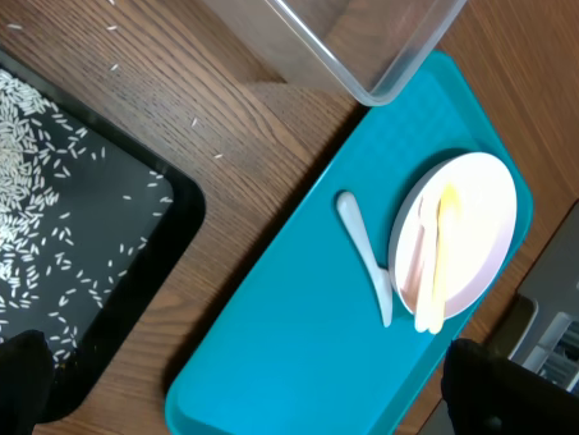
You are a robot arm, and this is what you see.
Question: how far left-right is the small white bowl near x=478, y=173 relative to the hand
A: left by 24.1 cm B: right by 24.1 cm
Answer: B

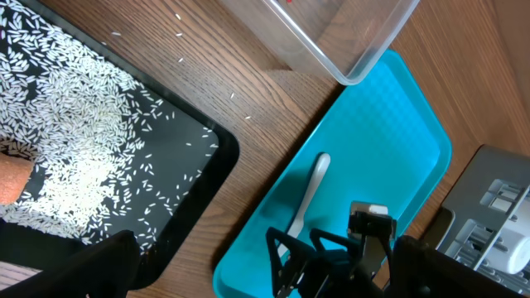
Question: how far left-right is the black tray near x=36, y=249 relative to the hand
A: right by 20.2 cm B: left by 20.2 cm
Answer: B

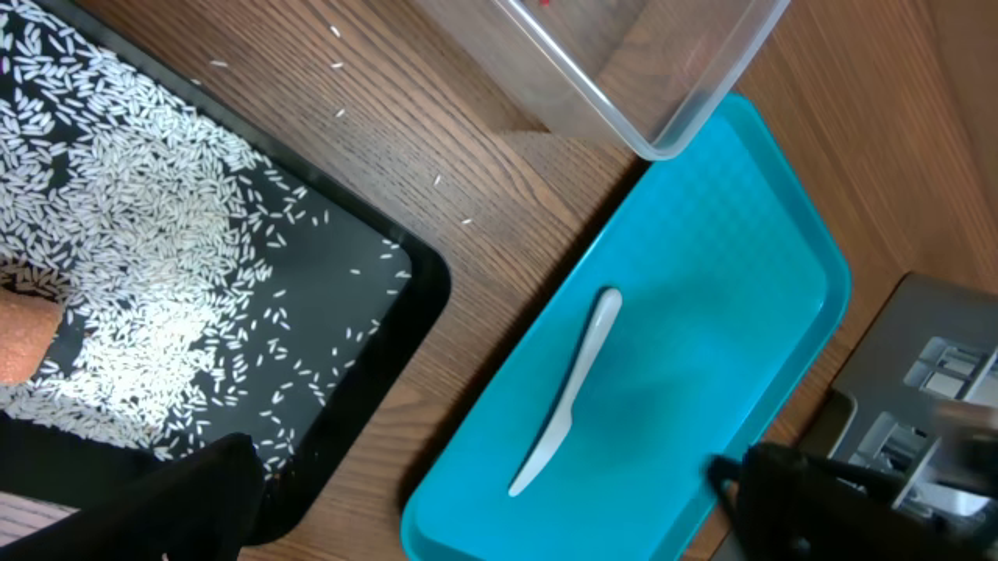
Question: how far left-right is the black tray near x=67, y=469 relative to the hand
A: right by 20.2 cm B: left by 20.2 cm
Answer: B

